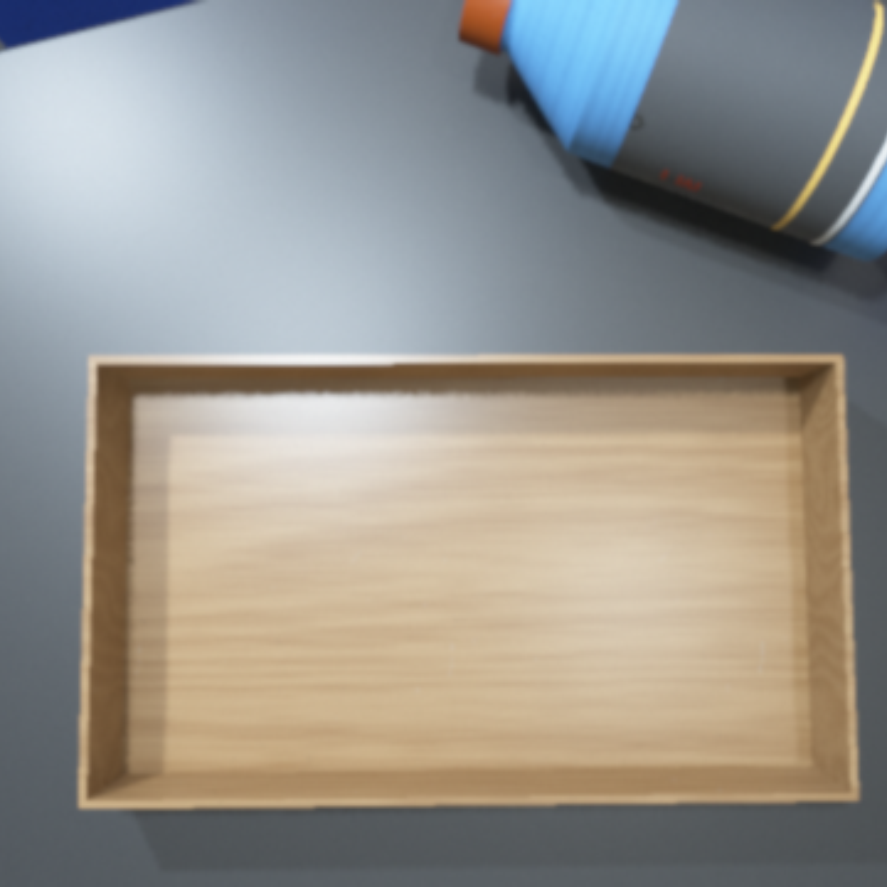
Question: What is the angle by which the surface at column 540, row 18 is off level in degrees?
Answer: 46 deg

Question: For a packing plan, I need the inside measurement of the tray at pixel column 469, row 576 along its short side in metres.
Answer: 0.128 metres

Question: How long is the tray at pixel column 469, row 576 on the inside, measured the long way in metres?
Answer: 0.224 metres

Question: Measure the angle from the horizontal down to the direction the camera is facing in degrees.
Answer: 86 deg

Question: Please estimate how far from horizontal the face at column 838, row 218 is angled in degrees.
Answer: 71 deg

